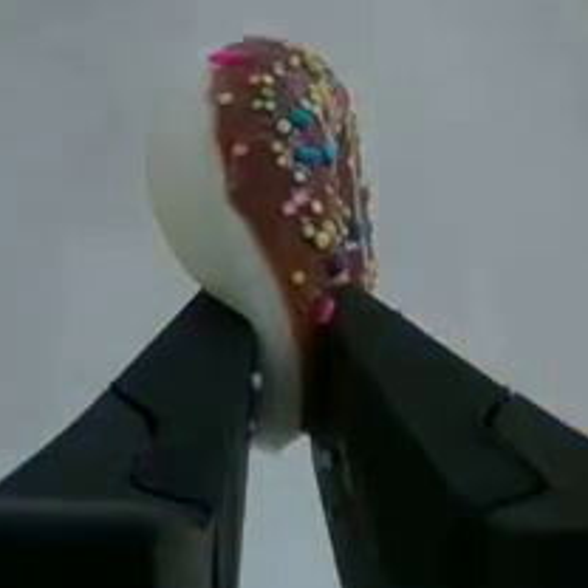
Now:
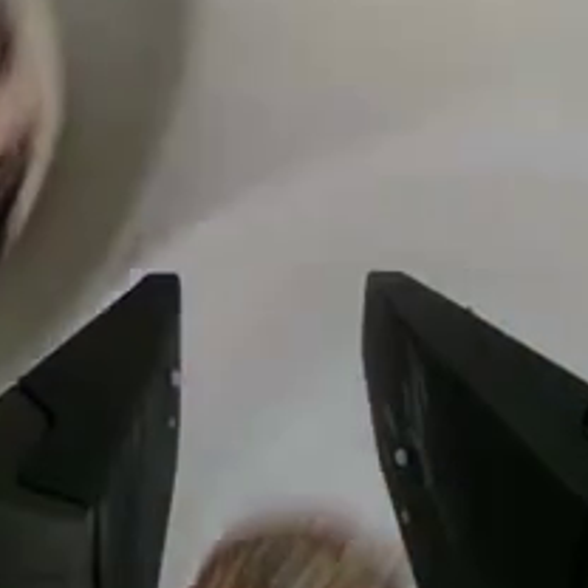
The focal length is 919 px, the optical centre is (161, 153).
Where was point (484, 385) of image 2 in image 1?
on the gripper
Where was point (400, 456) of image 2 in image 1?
on the gripper
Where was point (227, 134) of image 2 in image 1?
out of view
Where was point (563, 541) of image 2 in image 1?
on the gripper
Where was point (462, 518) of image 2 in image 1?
on the gripper
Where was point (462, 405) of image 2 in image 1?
on the gripper
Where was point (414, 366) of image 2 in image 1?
on the gripper
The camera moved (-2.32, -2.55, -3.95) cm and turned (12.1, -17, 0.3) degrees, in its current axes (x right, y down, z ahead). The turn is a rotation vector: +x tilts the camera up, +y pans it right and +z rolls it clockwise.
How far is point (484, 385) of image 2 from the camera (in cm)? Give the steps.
In image 1: it moves with the camera, so can't triangulate
Estimated depth ≈ 7.4 cm
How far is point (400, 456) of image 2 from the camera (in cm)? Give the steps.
In image 1: it moves with the camera, so can't triangulate
Estimated depth ≈ 9.0 cm
